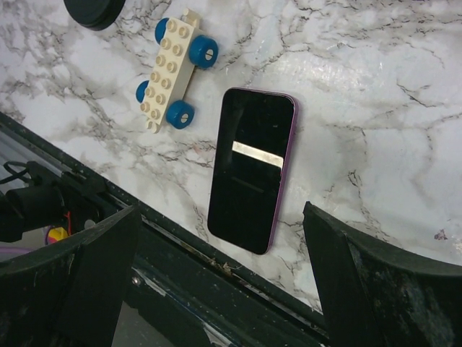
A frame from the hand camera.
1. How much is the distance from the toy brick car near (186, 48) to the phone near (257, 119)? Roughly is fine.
0.09 meters.
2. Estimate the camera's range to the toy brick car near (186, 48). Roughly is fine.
0.25 meters.
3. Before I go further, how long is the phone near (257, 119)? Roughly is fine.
0.14 meters.
